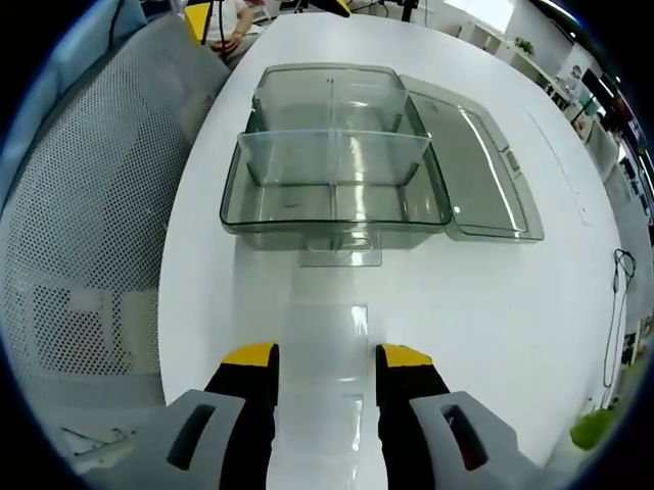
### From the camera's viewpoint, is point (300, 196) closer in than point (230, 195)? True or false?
false

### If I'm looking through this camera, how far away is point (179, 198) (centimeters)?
15.0 cm

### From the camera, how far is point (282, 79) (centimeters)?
14.6 cm

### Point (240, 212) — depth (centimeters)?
11.1 cm

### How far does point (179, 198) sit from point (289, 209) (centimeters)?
10.2 cm

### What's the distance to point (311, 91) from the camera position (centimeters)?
16.5 cm

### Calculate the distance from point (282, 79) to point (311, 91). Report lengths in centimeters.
3.1 cm

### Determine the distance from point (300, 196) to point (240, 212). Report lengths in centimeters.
5.0 cm

